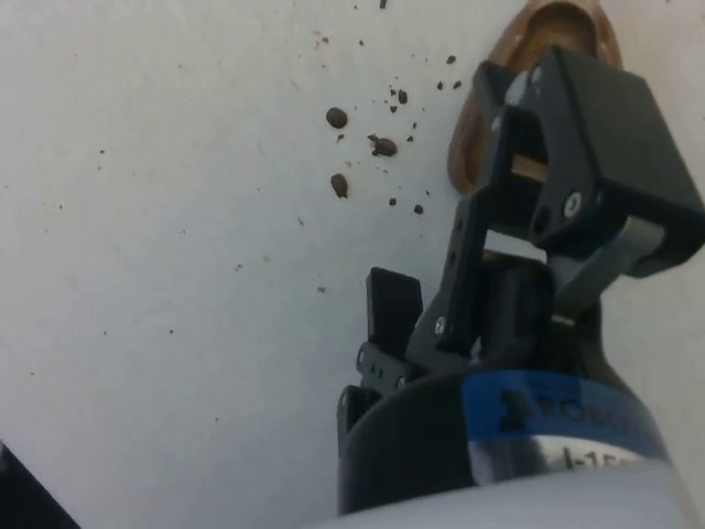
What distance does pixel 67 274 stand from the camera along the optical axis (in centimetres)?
40.5

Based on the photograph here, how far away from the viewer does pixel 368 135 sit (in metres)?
0.329

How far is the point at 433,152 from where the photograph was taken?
0.327 m

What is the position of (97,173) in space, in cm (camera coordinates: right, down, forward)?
(-14.1, -5.6, 36.9)

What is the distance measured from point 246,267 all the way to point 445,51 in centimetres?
15.8

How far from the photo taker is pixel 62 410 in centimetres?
45.7

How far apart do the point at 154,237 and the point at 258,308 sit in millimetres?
71

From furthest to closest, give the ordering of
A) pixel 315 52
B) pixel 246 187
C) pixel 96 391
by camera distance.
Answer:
pixel 96 391 > pixel 246 187 > pixel 315 52

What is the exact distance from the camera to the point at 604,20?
27.8cm

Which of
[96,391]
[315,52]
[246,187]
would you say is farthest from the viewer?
[96,391]

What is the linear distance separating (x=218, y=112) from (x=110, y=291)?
136 mm

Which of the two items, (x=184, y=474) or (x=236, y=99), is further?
(x=184, y=474)

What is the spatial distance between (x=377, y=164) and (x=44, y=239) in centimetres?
20.6

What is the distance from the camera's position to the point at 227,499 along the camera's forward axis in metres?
0.465

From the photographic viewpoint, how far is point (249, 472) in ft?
1.472

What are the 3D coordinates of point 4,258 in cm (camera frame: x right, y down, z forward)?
(-21.1, -1.1, 40.8)

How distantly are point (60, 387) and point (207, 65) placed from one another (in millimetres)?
246

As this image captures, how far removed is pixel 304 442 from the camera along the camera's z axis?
0.428 m

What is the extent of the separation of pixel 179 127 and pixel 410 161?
12.1 centimetres

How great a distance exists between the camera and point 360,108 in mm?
324

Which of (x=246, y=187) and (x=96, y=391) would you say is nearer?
(x=246, y=187)

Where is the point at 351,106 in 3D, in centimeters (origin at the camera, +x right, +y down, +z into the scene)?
(-0.1, -8.2, 32.4)

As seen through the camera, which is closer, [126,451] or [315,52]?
[315,52]
